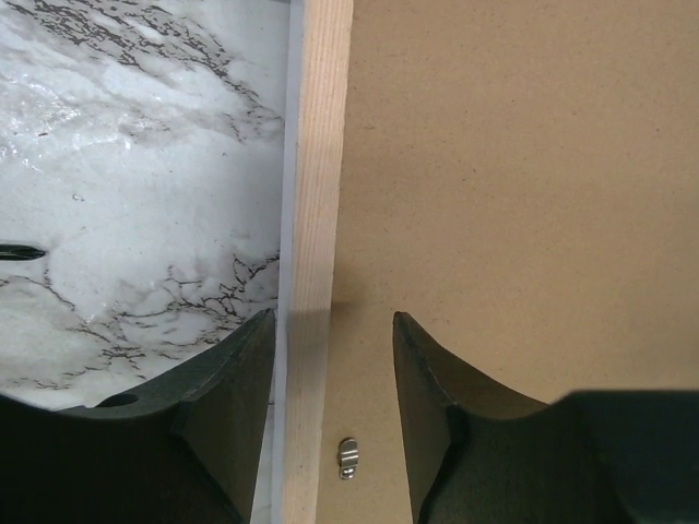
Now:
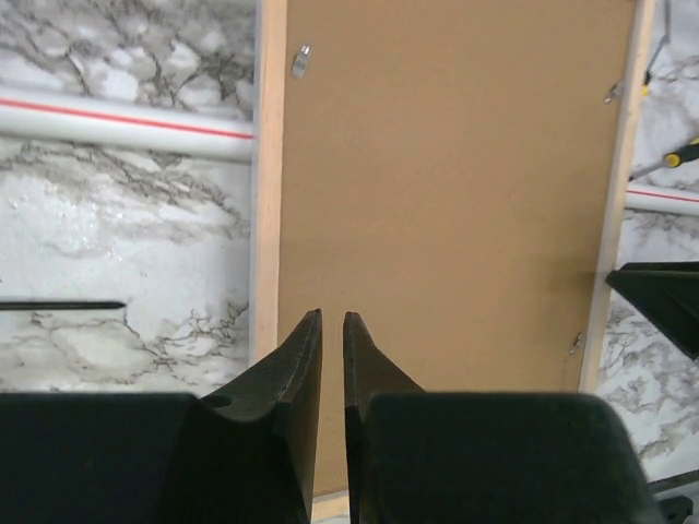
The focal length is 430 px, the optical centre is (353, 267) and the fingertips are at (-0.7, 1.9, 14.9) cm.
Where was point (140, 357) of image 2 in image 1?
[78, 344]
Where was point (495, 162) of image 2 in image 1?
out of view
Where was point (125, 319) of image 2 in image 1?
[46, 278]
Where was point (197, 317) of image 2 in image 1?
[179, 278]
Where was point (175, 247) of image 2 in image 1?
[136, 149]
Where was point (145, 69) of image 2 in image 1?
out of view
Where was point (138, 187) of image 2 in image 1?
[57, 23]
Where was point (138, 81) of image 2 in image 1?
out of view
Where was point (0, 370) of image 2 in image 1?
out of view
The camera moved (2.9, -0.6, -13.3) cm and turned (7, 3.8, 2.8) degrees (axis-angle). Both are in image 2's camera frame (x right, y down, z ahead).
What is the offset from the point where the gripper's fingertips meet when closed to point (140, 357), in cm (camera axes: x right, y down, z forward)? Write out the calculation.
Match in image 1: (78, 344)
Lens distortion: small
With the camera's turn undone = (78, 344) rotated by (-7, -3.8, -2.8) degrees = (32, 420)
Disparity in x = 32 - 140 = -108 px
Pixels from centre = 32 - 353 = -321 px
Depth = (focal length * move right - pixels from centre * move ahead) / disparity = (430 * 2.9 - (-321) * (-13.3)) / (-108) = (1247 - 4269.3) / (-108) = -3022.3 / (-108) = 28.0 cm
Right of the camera = (x - centre x) * depth / focal length = (140 - 353) * 28.0 / 430 = -13.9 cm
Down from the camera = (y - centre y) * depth / focal length = (357 - 267) * 28.0 / 430 = 5.9 cm
Offset = (right, down, depth) - fingertips = (-13.9, 5.9, 28.0) - (-0.7, 1.9, 14.9) = (-13.2, 4.0, 13.1) cm
Between the fingers? no
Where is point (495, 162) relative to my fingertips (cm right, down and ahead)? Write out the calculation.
Match in image 1: out of view, so can't triangulate
Depth by eye ≈ 33.5 cm
Right of the camera ≈ 11.2 cm
Down from the camera ≈ -8.3 cm
Offset = (right, down, depth) - fingertips = (11.2, -8.3, 33.5) - (-0.7, 1.9, 14.9) = (11.9, -10.2, 18.6) cm
Between the fingers? no
